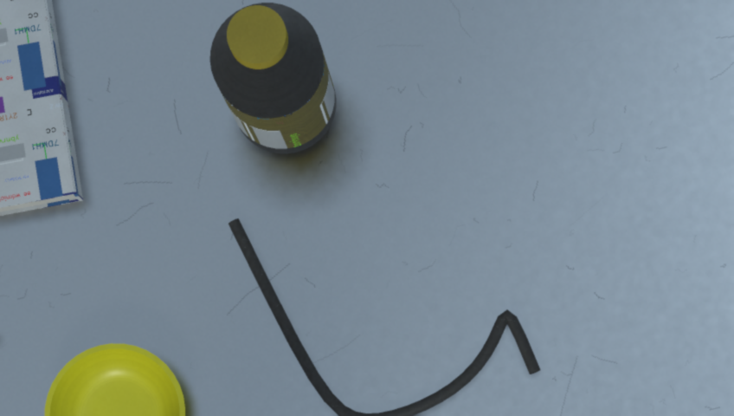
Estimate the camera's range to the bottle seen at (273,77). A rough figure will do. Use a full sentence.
Measured from the camera, the bottle seen at (273,77) is 124 centimeters away.
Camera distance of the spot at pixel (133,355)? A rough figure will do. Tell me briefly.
The spot at pixel (133,355) sits 134 centimeters from the camera.
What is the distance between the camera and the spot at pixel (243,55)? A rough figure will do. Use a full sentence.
The distance from the camera to the spot at pixel (243,55) comes out to 122 centimeters.
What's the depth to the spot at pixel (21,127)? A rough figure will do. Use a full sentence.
The distance between the lens and the spot at pixel (21,127) is 136 centimeters.
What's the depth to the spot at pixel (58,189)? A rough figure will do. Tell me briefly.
The spot at pixel (58,189) sits 135 centimeters from the camera.
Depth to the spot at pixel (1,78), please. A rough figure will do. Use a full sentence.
Judging by eye, the spot at pixel (1,78) is 136 centimeters from the camera.
